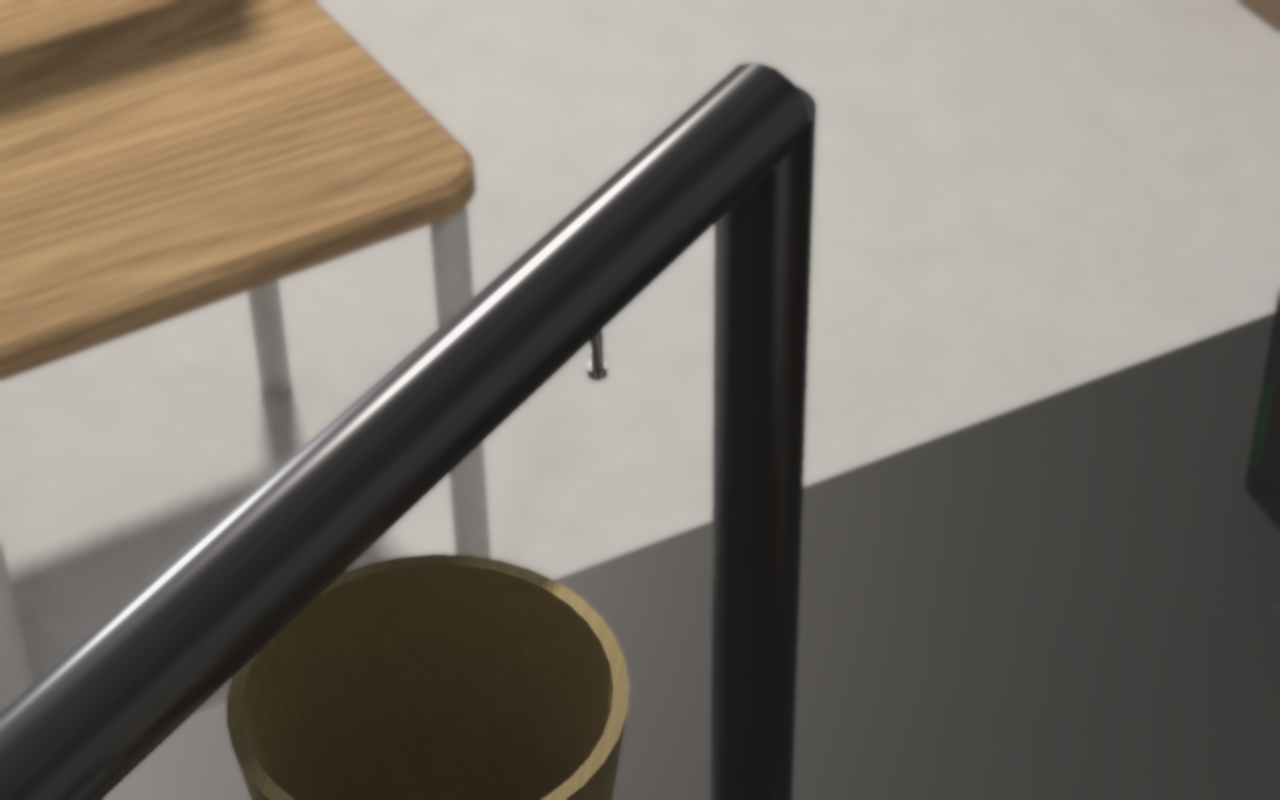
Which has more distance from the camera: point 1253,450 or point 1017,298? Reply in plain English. Of point 1017,298 and point 1253,450, the more distant from the viewpoint is point 1017,298.
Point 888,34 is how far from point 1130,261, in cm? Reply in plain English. The real-world distance between point 1130,261 and point 888,34 is approximately 45.8 cm.
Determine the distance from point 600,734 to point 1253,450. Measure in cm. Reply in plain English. distance from point 600,734 to point 1253,450 is roughly 50.8 cm
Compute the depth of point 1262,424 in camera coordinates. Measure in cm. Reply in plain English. Along the camera's viewing axis, point 1262,424 is 95.8 cm out.
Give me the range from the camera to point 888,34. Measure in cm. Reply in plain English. The camera depth at point 888,34 is 289.1 cm.
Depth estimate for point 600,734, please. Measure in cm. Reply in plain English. The distance between the lens and point 600,734 is 51.6 cm.
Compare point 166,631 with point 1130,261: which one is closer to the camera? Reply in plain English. Between point 166,631 and point 1130,261, the one closer to the camera is point 166,631.
